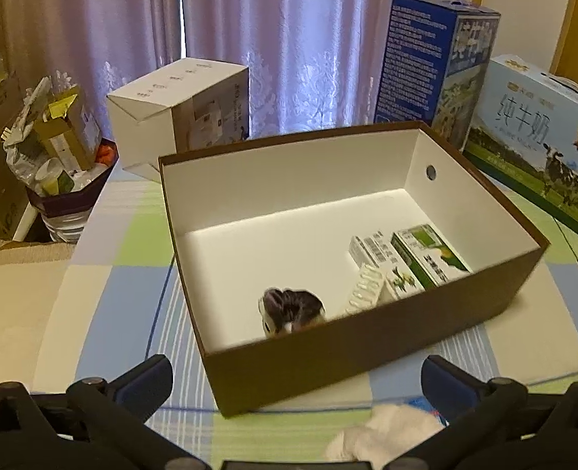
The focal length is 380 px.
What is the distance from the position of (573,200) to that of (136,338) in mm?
655

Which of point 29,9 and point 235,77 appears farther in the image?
point 29,9

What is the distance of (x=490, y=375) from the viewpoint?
33.9 centimetres

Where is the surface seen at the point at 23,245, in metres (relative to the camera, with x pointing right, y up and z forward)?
(-0.689, -0.012, 0.819)

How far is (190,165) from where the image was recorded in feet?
1.330

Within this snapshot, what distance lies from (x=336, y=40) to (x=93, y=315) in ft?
4.215

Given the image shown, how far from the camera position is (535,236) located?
334mm

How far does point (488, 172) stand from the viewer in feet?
2.002

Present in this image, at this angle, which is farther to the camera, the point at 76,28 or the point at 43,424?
the point at 76,28

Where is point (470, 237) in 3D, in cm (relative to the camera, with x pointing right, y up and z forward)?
(22.5, 0.1, 43.6)

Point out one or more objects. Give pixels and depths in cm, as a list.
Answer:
- checked tablecloth (124, 300): 39.2 cm
- box (287, 207): 50.1 cm
- curtains (257, 18): 123.2 cm

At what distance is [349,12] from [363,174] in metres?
1.014

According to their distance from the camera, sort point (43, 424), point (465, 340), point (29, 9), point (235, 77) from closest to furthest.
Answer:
1. point (43, 424)
2. point (465, 340)
3. point (235, 77)
4. point (29, 9)

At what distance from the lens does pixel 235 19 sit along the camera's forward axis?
123.2cm

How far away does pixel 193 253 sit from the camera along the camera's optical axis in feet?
1.461

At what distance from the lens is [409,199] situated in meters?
0.539

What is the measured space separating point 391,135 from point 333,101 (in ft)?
3.493

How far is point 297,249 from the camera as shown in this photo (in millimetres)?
456
